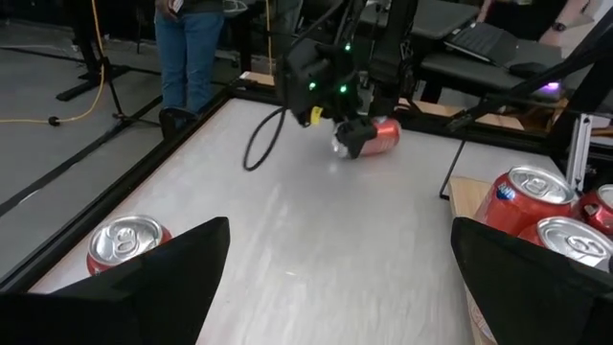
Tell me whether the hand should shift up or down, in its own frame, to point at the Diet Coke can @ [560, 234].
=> Down
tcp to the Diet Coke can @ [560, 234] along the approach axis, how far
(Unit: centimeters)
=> 10.1 cm
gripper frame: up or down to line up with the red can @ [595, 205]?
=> Down
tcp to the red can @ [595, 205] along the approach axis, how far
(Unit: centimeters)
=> 15.1 cm
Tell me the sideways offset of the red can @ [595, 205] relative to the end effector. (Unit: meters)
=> Right 0.243 m
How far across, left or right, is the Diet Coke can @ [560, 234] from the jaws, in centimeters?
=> Right 17.5 cm
